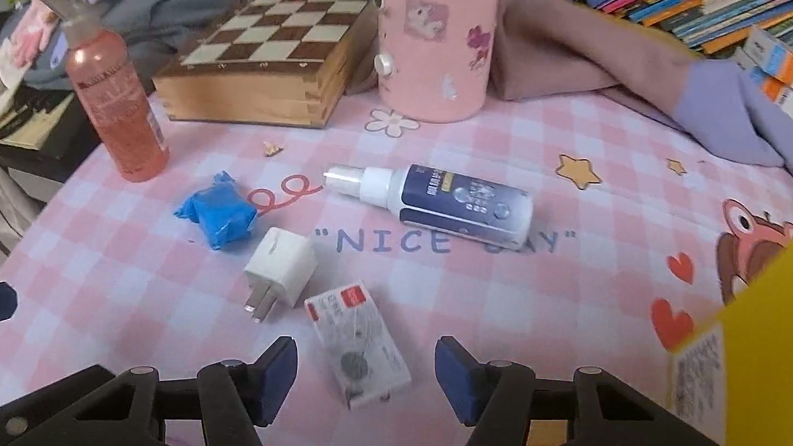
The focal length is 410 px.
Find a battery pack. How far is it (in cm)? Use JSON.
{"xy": [358, 349], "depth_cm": 18.1}
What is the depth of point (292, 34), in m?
0.298
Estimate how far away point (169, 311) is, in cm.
21.2
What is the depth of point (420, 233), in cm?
23.7
